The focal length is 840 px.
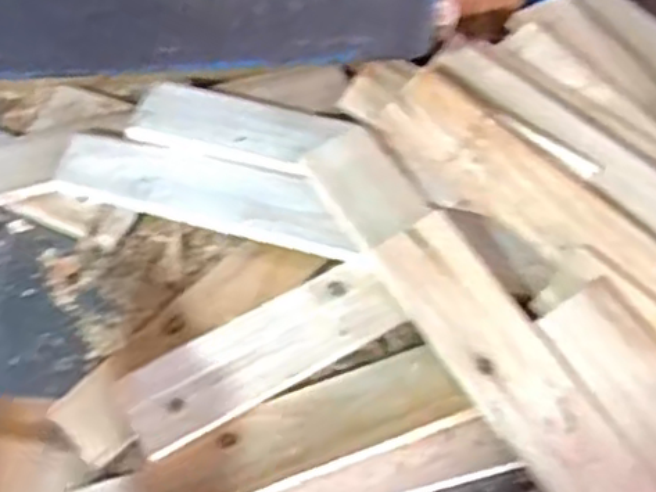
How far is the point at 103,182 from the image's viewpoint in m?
0.729

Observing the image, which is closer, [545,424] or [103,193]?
[545,424]

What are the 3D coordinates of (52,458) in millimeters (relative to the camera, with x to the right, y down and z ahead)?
(-163, 124, 494)

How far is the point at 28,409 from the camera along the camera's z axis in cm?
53.6

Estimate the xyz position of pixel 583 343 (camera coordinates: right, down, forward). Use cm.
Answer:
(18.7, 7.0, 65.7)

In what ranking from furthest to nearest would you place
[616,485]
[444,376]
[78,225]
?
1. [78,225]
2. [444,376]
3. [616,485]

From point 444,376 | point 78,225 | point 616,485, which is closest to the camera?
point 616,485

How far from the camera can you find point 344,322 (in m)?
0.710

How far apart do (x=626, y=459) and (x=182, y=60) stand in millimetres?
454

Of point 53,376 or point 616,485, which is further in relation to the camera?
point 53,376

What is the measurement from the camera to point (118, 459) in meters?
0.666

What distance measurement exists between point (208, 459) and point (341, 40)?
34.5cm

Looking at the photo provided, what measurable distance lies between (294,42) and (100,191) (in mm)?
217

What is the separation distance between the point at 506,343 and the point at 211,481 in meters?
0.244

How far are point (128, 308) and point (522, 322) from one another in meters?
0.334

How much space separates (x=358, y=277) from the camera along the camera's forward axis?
0.731m

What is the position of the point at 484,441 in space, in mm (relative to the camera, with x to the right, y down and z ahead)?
(117, 148, 676)

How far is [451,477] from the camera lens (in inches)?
26.39

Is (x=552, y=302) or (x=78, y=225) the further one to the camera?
(x=78, y=225)

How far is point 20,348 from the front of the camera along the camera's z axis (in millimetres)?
715

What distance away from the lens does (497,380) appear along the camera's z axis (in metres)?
0.650

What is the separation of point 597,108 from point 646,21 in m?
0.153

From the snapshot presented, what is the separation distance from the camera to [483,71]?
0.808 m
